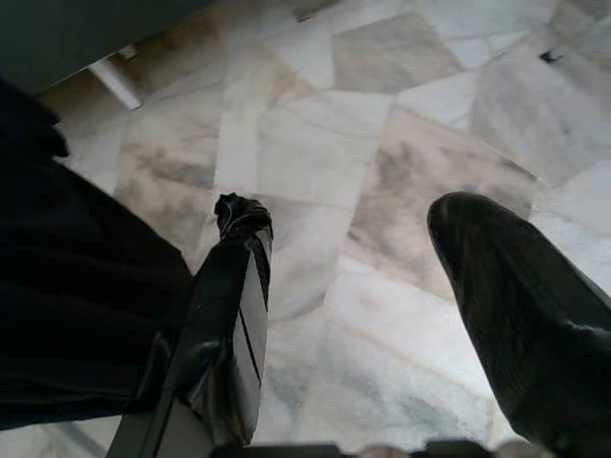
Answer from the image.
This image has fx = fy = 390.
Work out how far point (x=433, y=39) is from the camera's viewpoint. Use centimetres. Answer: ~89.3 centimeters
Which is the closer of the two, point (x=124, y=148) or point (x=314, y=434)? Answer: point (x=314, y=434)
Tell me the distance between the camera and point (x=455, y=201). Use centimetres. Answer: ~9.1 centimeters
What depth does the camera see point (x=410, y=425) at? Use centimetres. Answer: ~60.5 centimeters
If I'm looking through this camera, how far away is point (x=317, y=110)? Use centimetres. Answer: ~90.6 centimeters
Next, the distance between point (x=124, y=148) and point (x=358, y=323). Use centimetres. Answer: ~79.5 centimeters
